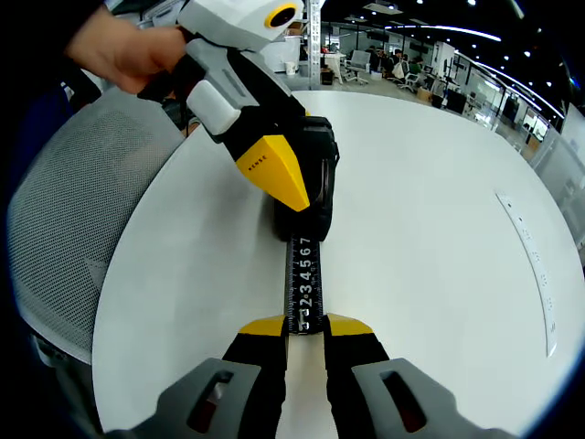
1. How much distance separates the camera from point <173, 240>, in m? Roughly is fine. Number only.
0.17
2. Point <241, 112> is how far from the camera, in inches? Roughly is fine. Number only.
4
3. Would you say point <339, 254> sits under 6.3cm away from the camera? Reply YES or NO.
NO
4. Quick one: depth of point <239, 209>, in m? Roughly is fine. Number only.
0.19
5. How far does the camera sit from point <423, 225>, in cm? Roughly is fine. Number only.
17
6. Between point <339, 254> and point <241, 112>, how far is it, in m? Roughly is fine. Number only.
0.13
